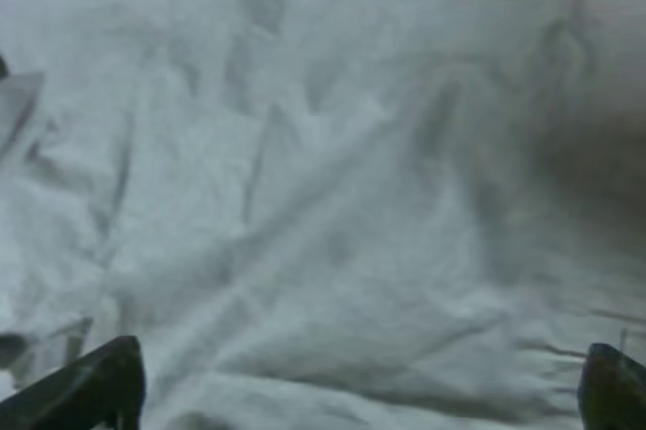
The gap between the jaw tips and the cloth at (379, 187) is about 14.7 cm.
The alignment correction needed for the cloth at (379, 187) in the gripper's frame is 0.7 cm to the right and 2.4 cm down.
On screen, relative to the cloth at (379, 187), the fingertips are lower.
